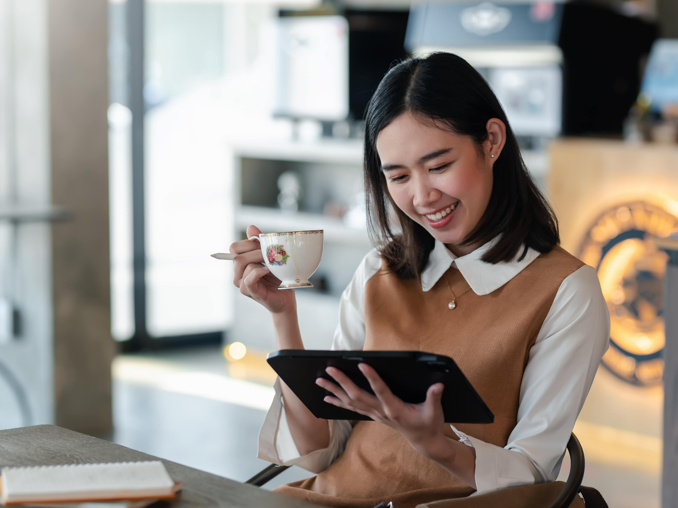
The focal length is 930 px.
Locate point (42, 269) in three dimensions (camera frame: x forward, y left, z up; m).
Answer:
(3.81, 1.22, -0.06)

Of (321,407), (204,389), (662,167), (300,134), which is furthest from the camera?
(300,134)

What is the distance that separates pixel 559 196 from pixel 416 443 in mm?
2810

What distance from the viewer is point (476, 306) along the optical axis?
155 cm

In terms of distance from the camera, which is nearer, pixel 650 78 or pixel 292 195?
pixel 650 78

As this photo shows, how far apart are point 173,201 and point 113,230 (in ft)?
1.35

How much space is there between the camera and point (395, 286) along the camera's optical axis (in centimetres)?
166

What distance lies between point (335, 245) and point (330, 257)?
0.26 feet

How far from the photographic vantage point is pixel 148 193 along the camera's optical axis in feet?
17.9

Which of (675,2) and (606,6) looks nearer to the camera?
(606,6)

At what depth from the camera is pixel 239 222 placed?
17.6ft

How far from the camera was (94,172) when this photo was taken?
12.8ft

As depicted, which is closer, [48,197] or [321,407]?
[321,407]

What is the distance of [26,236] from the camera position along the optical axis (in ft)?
12.6

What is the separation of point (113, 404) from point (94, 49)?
5.01 ft

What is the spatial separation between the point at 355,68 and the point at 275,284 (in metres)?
3.57

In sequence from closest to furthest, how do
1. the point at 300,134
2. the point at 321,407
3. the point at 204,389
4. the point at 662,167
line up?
the point at 321,407 < the point at 662,167 < the point at 204,389 < the point at 300,134

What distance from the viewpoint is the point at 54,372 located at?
3.83m

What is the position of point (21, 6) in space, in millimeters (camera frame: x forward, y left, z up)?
(3792, 1295, 1010)

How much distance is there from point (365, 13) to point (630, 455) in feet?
8.72

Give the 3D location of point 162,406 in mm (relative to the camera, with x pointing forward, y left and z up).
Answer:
(4436, 844, -730)

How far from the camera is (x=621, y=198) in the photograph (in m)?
3.75

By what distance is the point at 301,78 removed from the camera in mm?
5203
